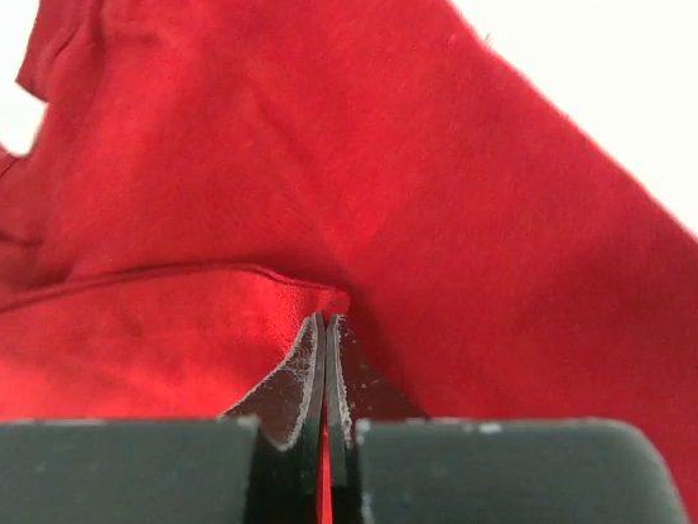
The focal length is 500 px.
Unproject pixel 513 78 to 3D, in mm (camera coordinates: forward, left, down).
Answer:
(146, -48, -54)

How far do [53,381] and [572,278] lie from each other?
8.65 inches

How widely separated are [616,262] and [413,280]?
0.059m

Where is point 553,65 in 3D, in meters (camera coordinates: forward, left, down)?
(0.144, -0.059, -0.057)

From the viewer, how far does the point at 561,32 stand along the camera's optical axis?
14.2 cm

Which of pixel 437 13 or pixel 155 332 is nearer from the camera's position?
pixel 437 13

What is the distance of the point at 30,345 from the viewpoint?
0.210 m

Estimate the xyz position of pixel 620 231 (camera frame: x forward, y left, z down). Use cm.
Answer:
(14.1, -7.7, -0.9)

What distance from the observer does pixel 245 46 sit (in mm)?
168

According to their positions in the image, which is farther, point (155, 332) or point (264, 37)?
point (155, 332)

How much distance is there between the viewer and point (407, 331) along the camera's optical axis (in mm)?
164

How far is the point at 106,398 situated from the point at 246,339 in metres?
0.081

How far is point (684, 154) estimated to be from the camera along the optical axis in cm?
13.7

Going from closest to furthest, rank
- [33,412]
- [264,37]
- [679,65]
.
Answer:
[679,65]
[264,37]
[33,412]

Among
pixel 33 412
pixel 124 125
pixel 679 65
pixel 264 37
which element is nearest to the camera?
pixel 679 65

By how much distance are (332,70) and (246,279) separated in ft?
0.255

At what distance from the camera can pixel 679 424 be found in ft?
0.477

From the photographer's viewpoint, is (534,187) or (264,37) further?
(264,37)

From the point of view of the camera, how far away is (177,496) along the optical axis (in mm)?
31

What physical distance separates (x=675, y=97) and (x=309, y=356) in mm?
121

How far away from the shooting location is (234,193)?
179 mm

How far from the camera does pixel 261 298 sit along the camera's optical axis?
0.176m

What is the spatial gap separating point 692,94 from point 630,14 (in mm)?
27
